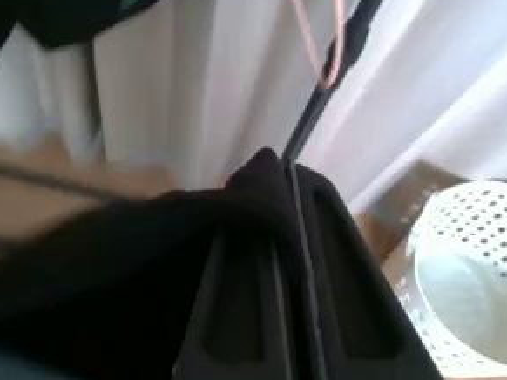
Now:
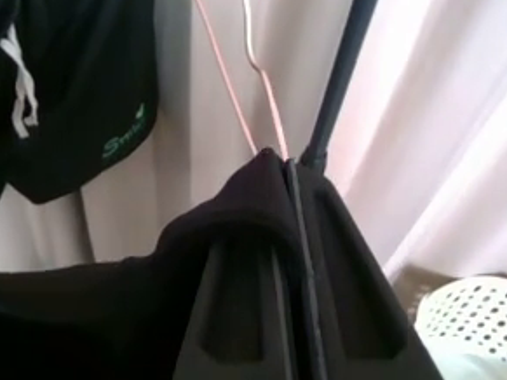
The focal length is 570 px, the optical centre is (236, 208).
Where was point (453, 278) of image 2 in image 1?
[464, 179]
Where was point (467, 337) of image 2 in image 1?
[464, 238]
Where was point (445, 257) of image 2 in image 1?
[458, 158]
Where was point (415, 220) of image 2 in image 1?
[439, 115]
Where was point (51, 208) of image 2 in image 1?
[59, 58]
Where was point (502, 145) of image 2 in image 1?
out of view
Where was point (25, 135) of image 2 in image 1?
out of view
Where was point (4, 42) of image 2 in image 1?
out of view
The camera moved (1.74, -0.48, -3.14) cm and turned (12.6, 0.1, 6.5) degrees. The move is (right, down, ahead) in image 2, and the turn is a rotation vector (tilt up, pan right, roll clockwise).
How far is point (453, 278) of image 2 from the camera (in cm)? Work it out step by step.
Same point in image 1: (464, 179)
Lens distortion: small
With the camera's turn undone = (464, 179) rotated by (-12.6, -0.1, -6.5) degrees = (467, 279)
Disparity in x = 467 − 453 = 14 px
Pixels from centre = 467 − 236 = 231 px
Depth = (focal length × move right − pixels from centre × move ahead) ÷ disparity = (570 × 1.74 − 231 × (-3.14)) ÷ 14 = (991.8 − (-725.34)) ÷ 14 = 1717.14 ÷ 14 = 122.7 cm
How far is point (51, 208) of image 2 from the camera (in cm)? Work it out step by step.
Same point in image 1: (59, 58)
Lens distortion: small
With the camera's turn undone = (59, 58) rotated by (-12.6, -0.1, -6.5) degrees = (55, 207)
Disparity in x = 55 − 51 = 4 px, too small to triangulate
Estimated depth ≈ 106.8 cm
